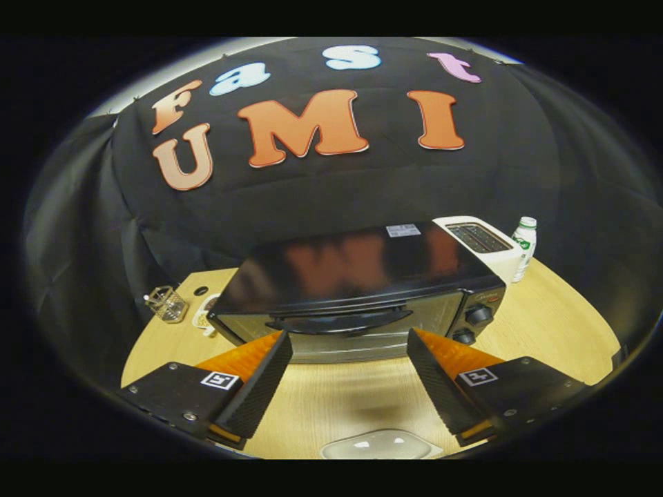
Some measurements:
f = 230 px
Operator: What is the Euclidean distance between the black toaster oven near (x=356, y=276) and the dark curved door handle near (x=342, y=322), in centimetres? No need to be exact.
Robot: 8 centimetres.
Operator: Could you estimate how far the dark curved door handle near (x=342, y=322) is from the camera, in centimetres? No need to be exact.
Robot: 23 centimetres.
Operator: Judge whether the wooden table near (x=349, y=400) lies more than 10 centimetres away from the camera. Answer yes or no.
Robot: Yes.
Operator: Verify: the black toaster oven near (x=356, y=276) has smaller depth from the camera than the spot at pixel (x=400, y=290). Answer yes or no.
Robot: No.
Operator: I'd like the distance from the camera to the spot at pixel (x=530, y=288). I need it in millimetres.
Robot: 401 millimetres.
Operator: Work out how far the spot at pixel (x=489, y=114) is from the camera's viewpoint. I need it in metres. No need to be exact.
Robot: 0.53 metres.
